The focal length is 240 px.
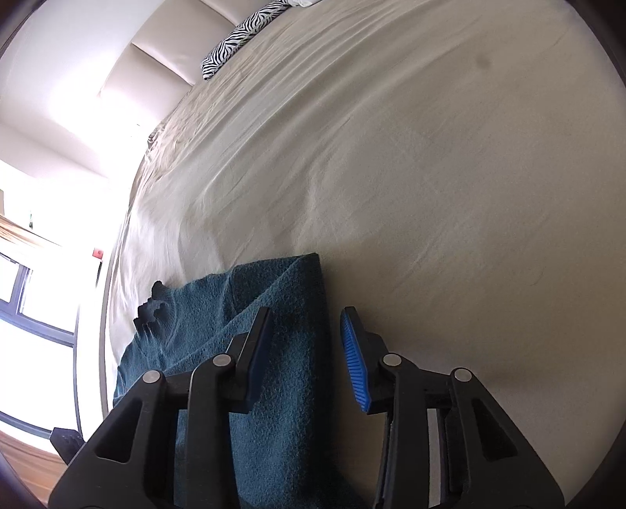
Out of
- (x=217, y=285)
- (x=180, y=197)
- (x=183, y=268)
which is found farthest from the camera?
(x=180, y=197)

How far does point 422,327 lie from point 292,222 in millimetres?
113

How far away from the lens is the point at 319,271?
14.1cm

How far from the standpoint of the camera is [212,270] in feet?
0.729

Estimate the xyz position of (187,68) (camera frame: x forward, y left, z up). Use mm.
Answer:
(1027, 740, 1121)

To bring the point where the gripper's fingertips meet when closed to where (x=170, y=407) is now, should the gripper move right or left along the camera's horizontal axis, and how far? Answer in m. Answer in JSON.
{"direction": "left", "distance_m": 0.046}

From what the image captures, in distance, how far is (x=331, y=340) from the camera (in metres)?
0.129

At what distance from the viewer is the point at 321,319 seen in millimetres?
127

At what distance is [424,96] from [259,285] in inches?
7.13

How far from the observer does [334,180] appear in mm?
163

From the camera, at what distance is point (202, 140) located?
424 millimetres

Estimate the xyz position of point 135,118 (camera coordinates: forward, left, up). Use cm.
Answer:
(122.0, 125.2, 96.7)

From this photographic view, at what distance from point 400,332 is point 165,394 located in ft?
0.345

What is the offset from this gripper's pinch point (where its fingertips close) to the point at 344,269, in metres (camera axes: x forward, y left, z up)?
(0.010, -0.020, 0.027)

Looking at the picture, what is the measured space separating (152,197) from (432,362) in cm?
68.2

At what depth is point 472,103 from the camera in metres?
0.110

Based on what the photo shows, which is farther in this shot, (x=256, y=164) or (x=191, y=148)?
(x=191, y=148)

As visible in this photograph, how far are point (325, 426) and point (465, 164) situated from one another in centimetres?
16.0

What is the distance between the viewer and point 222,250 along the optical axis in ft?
0.724

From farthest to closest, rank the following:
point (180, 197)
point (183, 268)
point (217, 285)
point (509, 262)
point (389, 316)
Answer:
point (180, 197)
point (183, 268)
point (217, 285)
point (389, 316)
point (509, 262)

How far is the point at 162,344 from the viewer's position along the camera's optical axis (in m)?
0.234

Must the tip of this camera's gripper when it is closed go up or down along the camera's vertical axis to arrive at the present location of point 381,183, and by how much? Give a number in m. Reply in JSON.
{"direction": "up", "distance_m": 0.078}

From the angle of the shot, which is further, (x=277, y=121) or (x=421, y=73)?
(x=277, y=121)

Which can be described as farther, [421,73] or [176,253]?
[176,253]

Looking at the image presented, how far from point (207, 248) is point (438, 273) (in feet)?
0.706

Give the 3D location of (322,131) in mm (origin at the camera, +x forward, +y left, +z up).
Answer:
(187, -11, 101)

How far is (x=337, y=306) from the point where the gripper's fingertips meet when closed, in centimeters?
1.7
